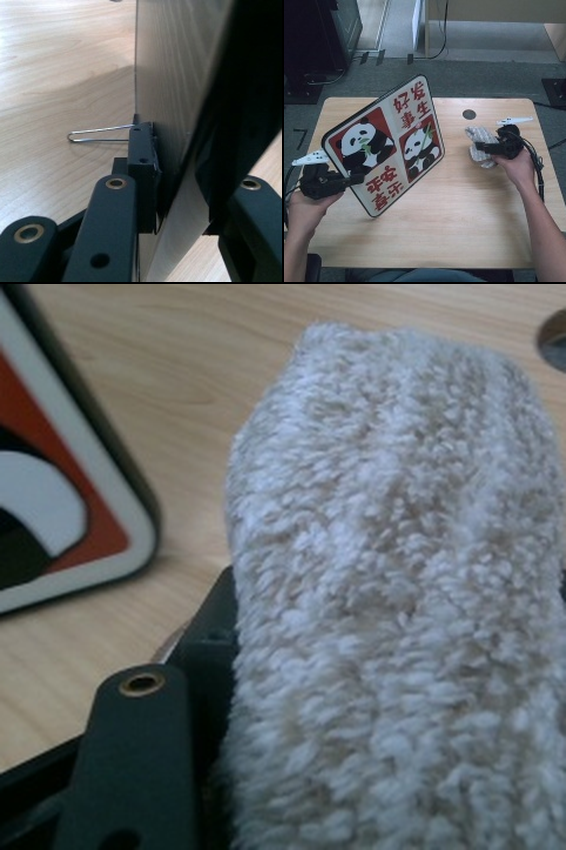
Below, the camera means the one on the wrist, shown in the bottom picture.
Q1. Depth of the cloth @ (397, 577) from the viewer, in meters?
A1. The camera is 0.07 meters from the cloth @ (397, 577).

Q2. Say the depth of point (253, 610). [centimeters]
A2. About 8 centimeters.

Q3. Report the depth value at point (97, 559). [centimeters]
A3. Maybe 21 centimeters.

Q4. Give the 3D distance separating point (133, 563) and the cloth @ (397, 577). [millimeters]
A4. I get 163 millimeters.

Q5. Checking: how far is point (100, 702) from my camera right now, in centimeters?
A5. Approximately 7 centimeters.

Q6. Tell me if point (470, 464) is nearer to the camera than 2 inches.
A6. no

